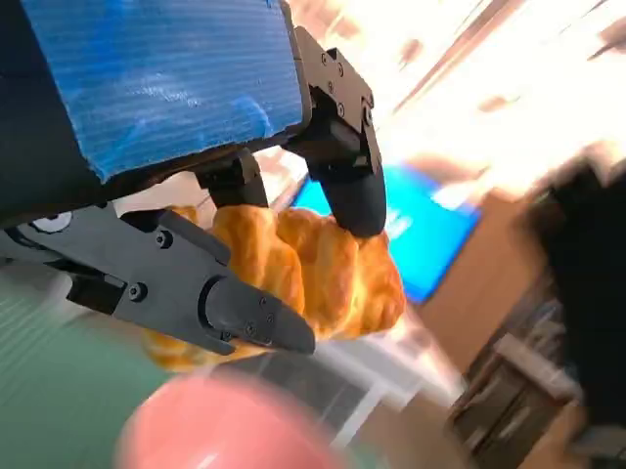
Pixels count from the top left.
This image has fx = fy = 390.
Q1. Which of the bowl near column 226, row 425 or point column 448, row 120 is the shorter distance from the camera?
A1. The bowl near column 226, row 425 is closest.

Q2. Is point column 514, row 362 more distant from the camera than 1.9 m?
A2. Yes

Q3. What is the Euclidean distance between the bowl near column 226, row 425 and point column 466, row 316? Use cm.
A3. About 328.4 cm apart.

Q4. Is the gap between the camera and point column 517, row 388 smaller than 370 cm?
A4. Yes

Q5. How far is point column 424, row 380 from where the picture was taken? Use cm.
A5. 105.0 cm, roughly.

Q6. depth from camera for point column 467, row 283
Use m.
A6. The camera is 3.287 m from point column 467, row 283.

